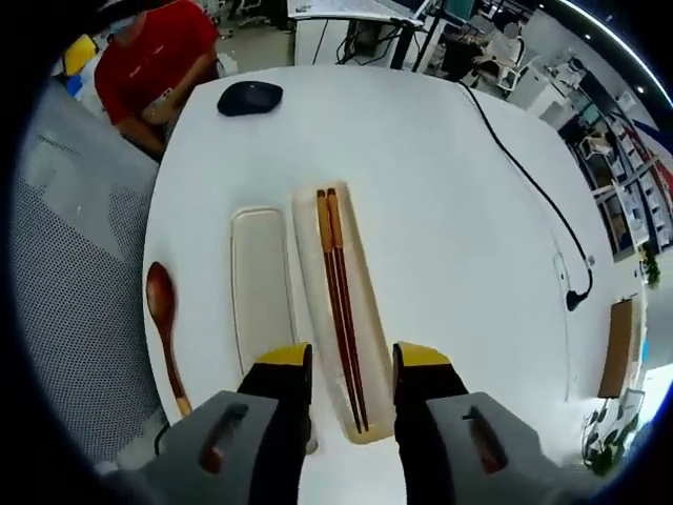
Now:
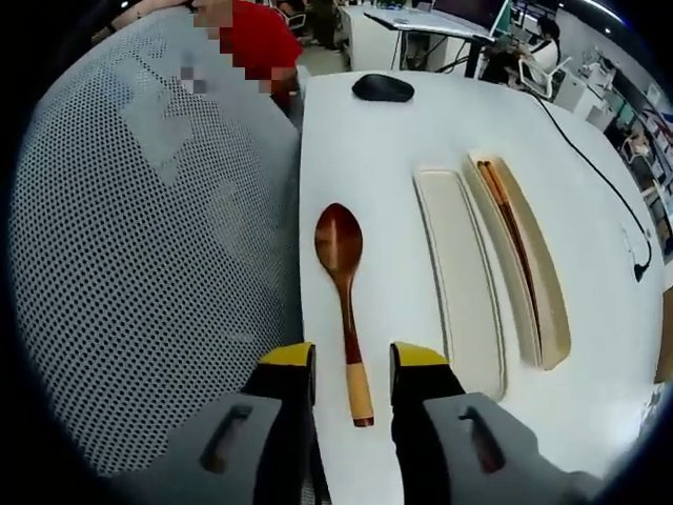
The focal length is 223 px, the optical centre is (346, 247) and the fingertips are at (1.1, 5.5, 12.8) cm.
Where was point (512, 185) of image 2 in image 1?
[352, 221]
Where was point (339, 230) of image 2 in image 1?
[156, 289]
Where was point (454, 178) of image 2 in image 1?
[277, 218]
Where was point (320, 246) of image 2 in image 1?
[147, 301]
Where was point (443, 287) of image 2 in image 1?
[241, 349]
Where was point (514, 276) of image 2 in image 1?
[325, 339]
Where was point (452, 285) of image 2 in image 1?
[250, 345]
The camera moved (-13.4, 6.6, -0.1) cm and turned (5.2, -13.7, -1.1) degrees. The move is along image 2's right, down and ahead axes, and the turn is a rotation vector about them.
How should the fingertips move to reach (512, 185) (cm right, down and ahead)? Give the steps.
Match in image 1: (352, 221)
Lens distortion: too large to triangulate
Depth by eye ~ 19.2 cm
Right of the camera ~ 18.7 cm
Down from the camera ~ -7.0 cm
Offset = (right, down, depth) - fingertips = (18.7, -7.0, 19.2) - (1.1, 5.5, 12.8) = (17.6, -12.5, 6.4) cm
Between the fingers? no
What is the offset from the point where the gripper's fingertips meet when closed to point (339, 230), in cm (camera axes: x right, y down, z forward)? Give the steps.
Match in image 1: (156, 289)
Lens distortion: too large to triangulate
Depth by eye ~ 18.6 cm
Right of the camera = (x - centre x) * depth / focal length = (339 - 346) * 18.6 / 223 = -0.6 cm
Down from the camera = (y - centre y) * depth / focal length = (230 - 247) * 18.6 / 223 = -1.4 cm
Offset = (right, down, depth) - fingertips = (-0.6, -1.4, 18.6) - (1.1, 5.5, 12.8) = (-1.7, -6.9, 5.8) cm
Between the fingers? no
